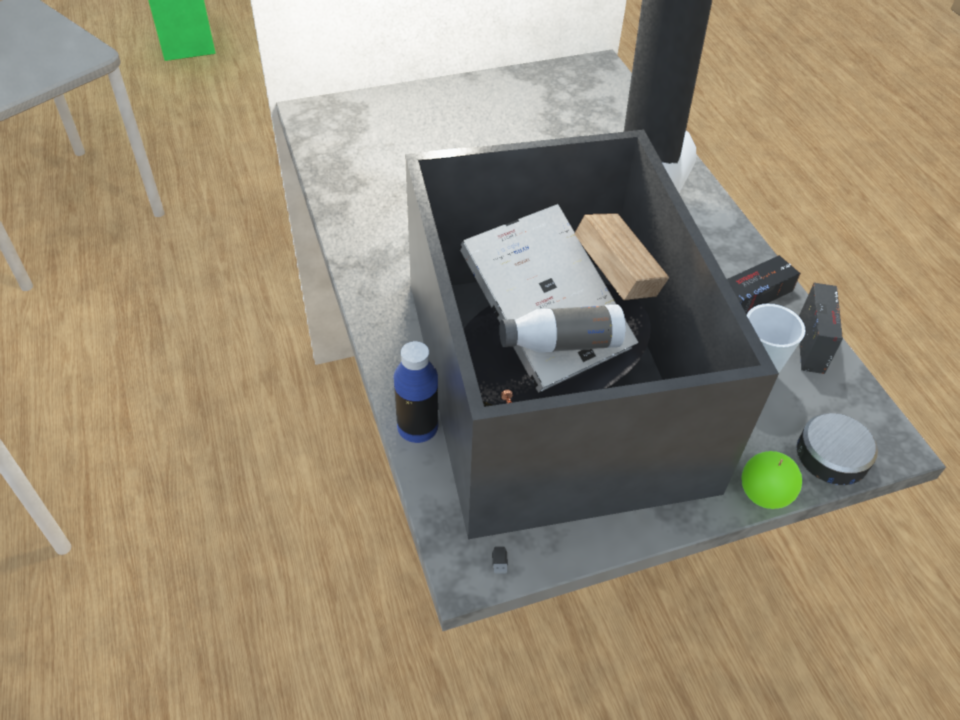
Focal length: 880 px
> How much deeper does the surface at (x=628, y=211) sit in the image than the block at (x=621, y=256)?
15.7 centimetres
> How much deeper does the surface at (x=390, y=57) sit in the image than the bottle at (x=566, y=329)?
54.5 centimetres
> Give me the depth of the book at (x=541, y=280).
101.5 centimetres
